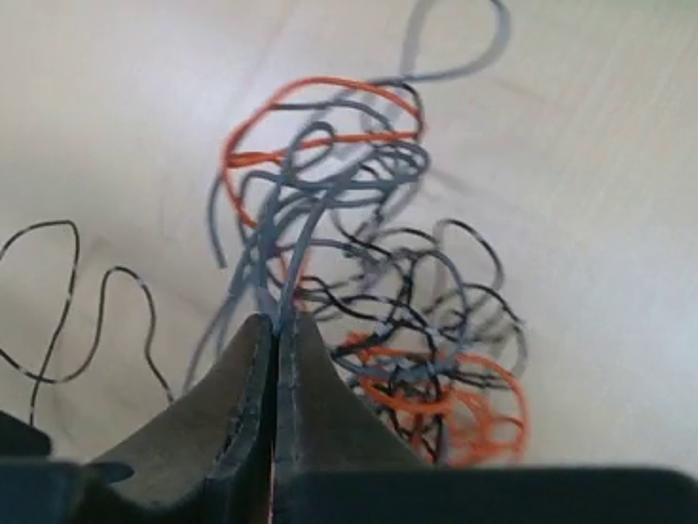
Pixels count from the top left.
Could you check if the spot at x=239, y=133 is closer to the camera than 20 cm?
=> No.
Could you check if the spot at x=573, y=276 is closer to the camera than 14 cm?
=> No.
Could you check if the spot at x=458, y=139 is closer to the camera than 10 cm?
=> No.
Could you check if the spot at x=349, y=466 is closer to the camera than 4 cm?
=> No.
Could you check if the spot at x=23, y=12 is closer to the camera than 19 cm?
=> No.
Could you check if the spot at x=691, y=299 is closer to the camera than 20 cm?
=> No.
